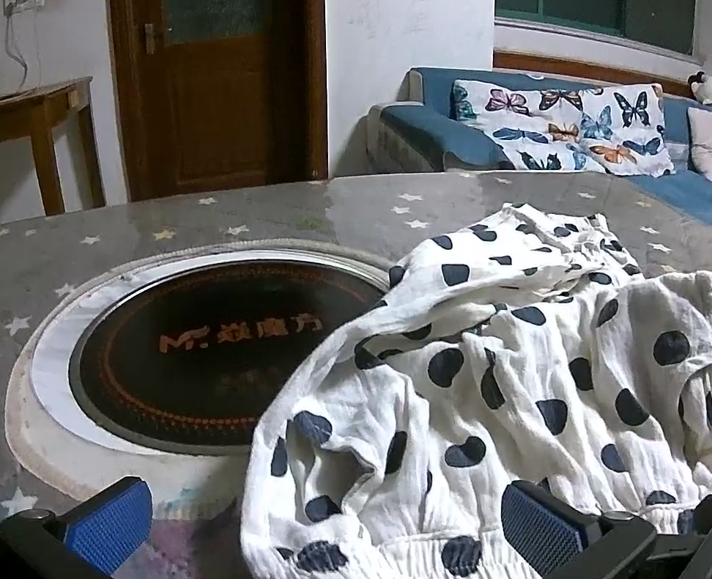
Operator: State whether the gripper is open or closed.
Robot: Open
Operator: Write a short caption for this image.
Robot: Polka-dot garment on a star-patterned table
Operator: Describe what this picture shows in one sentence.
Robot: A white garment with dark polka dots lies crumpled on a star-patterned table beside a round black plate, with a wooden door and a blue sofa with butterfly cushions in the background.
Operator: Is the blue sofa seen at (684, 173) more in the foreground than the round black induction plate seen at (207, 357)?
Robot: No
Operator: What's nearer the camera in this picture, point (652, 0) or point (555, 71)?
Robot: Point (555, 71)
